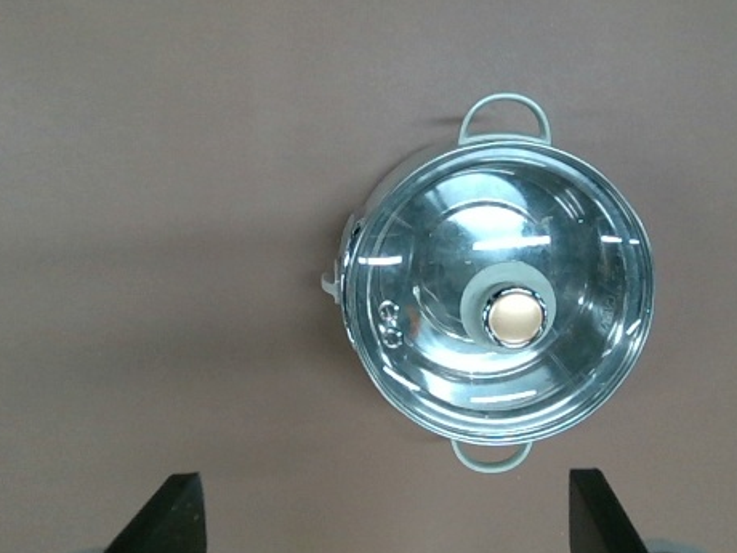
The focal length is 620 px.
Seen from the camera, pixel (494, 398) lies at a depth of 52.8 centimetres.
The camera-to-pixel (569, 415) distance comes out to 49.6 centimetres.
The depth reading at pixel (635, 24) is 55.1 centimetres.
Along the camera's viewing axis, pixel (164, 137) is 58.9 centimetres out.
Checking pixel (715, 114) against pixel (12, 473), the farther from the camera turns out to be pixel (12, 473).
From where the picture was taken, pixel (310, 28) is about 56.4 centimetres away.
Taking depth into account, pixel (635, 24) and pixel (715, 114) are 11.8 centimetres apart.
